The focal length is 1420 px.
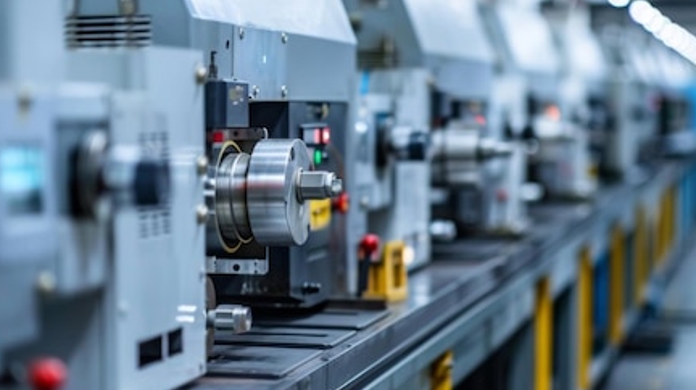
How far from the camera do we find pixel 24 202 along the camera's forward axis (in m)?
1.70

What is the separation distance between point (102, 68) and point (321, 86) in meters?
1.20

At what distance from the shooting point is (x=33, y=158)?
171 centimetres

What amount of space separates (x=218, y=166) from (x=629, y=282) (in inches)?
252

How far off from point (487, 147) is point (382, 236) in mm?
692

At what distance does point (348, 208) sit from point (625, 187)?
5.25 metres

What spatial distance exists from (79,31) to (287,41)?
26.9 inches

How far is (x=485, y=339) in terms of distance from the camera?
410 cm

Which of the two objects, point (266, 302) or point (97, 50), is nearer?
point (97, 50)

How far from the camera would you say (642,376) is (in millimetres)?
7545

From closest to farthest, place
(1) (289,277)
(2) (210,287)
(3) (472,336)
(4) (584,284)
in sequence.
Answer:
(2) (210,287) < (1) (289,277) < (3) (472,336) < (4) (584,284)

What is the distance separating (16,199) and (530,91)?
195 inches

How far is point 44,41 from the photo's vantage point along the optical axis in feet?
6.10

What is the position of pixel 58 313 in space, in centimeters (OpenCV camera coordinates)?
(-41, 17, 201)

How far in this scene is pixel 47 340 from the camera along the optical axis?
202 centimetres

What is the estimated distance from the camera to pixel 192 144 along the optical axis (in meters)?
2.26

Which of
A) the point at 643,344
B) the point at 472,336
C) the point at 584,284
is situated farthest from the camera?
the point at 643,344

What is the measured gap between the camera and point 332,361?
262cm

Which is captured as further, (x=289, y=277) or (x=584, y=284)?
(x=584, y=284)

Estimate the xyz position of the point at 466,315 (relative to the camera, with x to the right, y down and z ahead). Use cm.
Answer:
(32, 32, 381)

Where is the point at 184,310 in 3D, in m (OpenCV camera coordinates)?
(-0.26, 0.18, 2.24)

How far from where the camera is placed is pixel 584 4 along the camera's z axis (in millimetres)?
14334

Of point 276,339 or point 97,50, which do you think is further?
point 276,339
